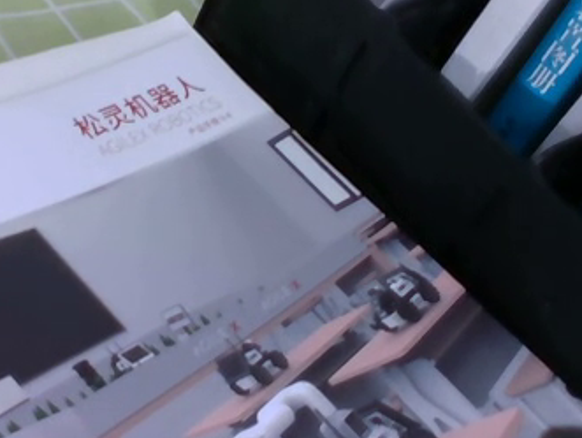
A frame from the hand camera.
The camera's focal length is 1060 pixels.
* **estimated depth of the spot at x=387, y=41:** 41.4 centimetres.
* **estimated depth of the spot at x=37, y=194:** 35.8 centimetres.
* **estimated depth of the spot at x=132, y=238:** 36.0 centimetres.
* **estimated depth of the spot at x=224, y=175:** 40.1 centimetres.
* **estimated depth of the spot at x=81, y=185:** 36.8 centimetres.
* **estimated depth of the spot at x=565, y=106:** 43.2 centimetres.
